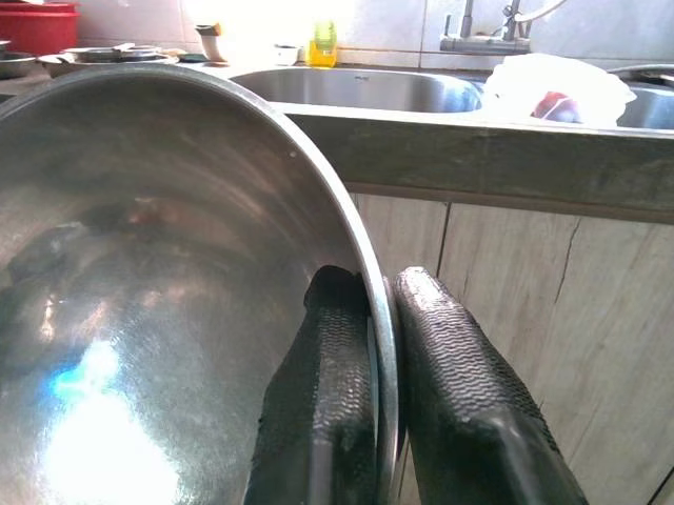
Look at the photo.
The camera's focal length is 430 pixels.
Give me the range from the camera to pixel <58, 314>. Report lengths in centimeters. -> 13.7 cm
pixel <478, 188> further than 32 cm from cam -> yes
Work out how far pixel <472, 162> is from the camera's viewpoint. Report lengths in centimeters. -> 47.3 cm
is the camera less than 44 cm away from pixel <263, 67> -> no
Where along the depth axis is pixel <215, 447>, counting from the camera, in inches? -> 4.8 in
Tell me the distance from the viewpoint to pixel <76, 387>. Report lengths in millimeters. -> 134 mm
